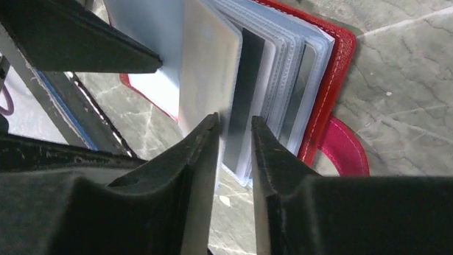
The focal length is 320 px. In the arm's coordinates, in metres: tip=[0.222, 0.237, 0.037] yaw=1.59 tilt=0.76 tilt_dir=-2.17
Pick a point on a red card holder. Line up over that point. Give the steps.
Red card holder: pixel (340, 58)
Going straight down, the gripper lands at: (238, 118)
Error right in the picture ≈ 0.038 m
Error up in the picture ≈ 0.033 m
Picture right, in the arm's axes = (cos(yaw), sin(yaw)) = (cos(1.59), sin(1.59)) = (-0.019, 1.000)
Picture up, in the arm's axes = (-sin(yaw), cos(yaw)) = (-1.000, -0.019)
Move = error right × picture right + error up × picture up = 0.038 × (-0.019, 1.000) + 0.033 × (-1.000, -0.019) = (-0.034, 0.037) m
Goal = tip + move = (0.222, 0.237) + (-0.034, 0.037) = (0.188, 0.274) m
Length of the move = √((-0.034)² + 0.037²) = 0.050 m
Lined up before moving (within 0.02 m)? 0.050 ≥ 0.02, so no
